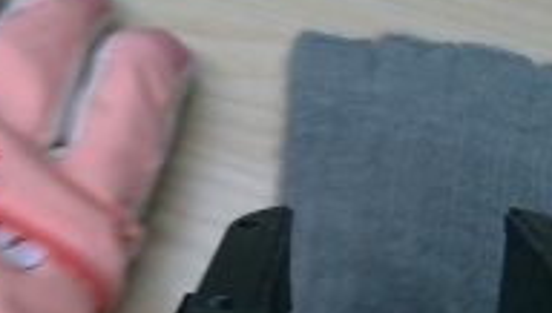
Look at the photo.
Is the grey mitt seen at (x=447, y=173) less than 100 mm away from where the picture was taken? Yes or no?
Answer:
No
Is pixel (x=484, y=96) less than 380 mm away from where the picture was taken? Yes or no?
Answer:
Yes
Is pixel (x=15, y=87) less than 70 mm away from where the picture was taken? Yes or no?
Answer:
No
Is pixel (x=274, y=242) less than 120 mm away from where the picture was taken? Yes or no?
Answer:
Yes
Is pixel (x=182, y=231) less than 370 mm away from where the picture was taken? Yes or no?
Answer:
Yes
